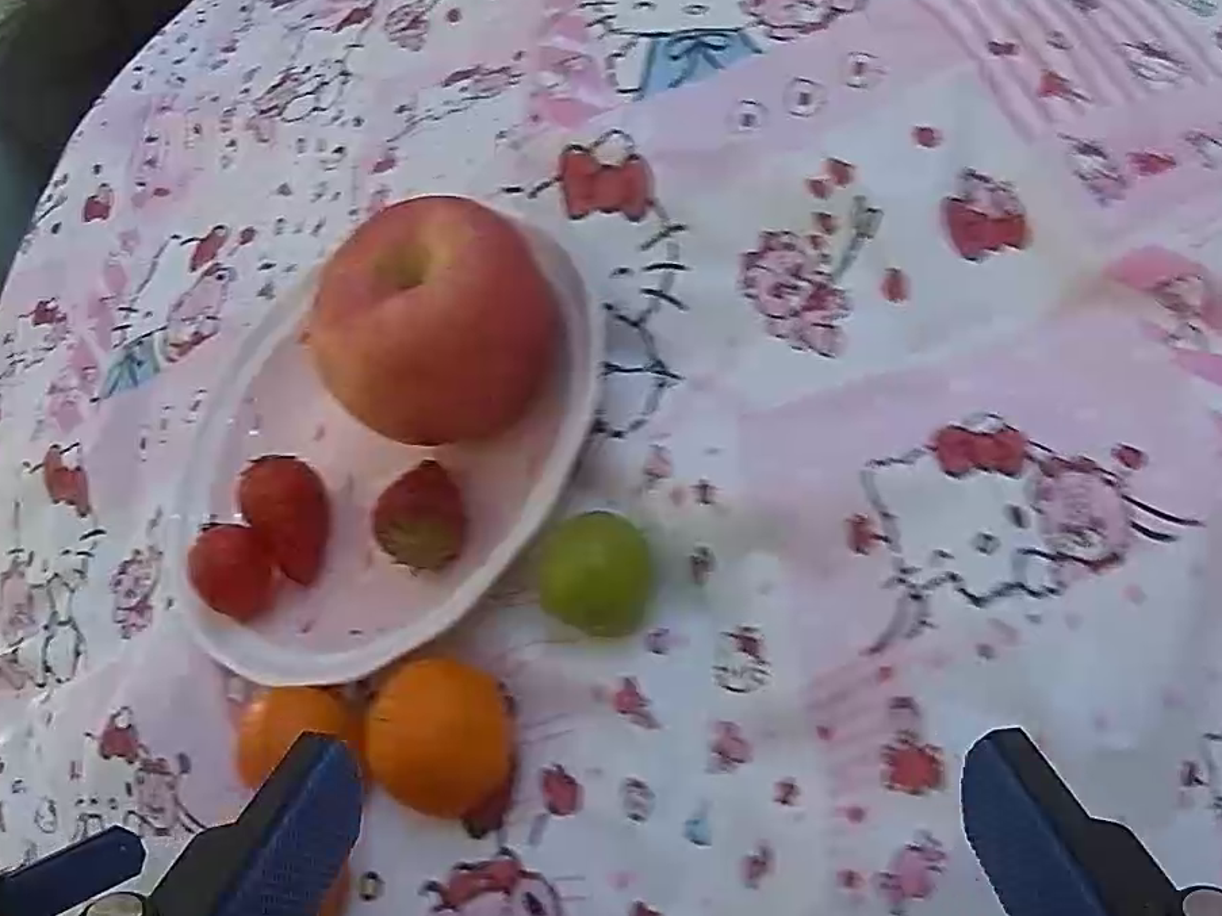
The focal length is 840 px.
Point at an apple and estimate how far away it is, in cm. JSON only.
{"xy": [435, 313], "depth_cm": 23.7}
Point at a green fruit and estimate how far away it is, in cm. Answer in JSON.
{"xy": [593, 563], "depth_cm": 22.0}
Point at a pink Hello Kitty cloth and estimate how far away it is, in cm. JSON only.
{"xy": [1171, 234], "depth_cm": 18.9}
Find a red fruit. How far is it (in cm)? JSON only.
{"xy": [284, 502], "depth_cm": 28.2}
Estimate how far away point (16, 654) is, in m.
0.344
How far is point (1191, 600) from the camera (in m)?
0.155
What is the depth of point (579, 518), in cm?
23.0
